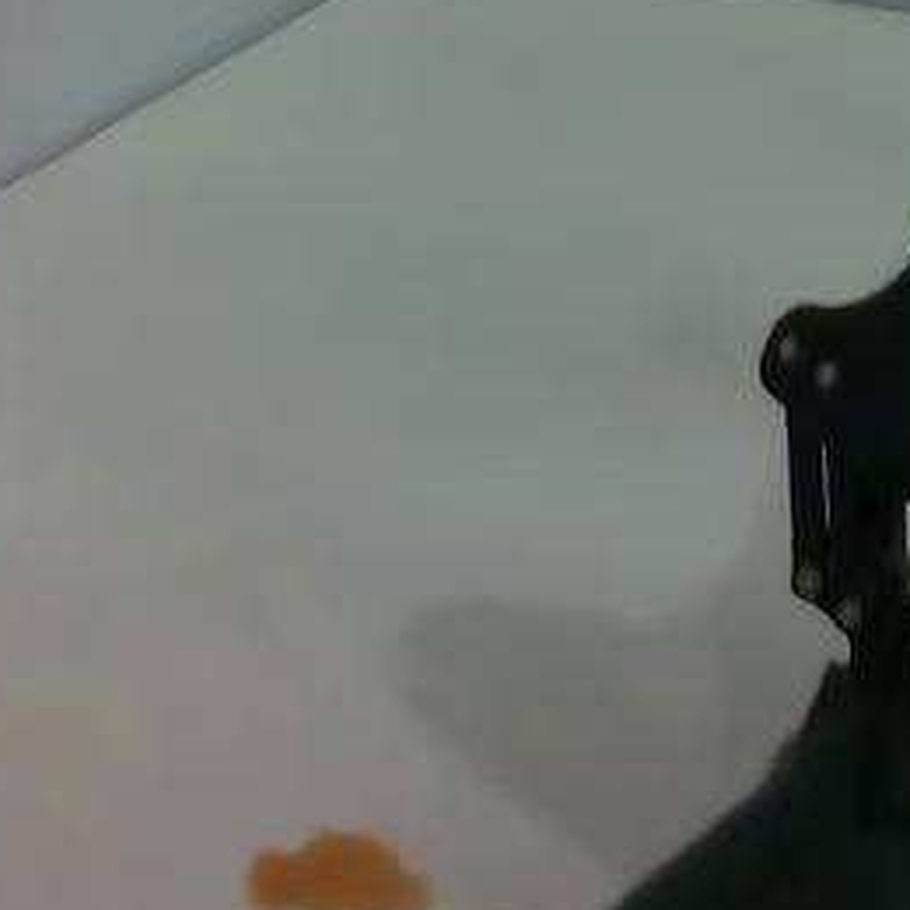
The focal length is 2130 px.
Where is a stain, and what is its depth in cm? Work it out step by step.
Pixel: (337, 876)
Opposite edges: (246, 875), (425, 875)
Apparent span = 425 − 246 = 179 px
Physical span ≈ 3.4 cm
Depth = focal length × physical span / apparent span = 2130 × 3.4 / 179 = 40.5 cm
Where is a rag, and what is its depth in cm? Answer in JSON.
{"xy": [904, 887], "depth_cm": 34.3}
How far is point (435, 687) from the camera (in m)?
0.465
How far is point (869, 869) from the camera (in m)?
0.346
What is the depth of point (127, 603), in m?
0.488
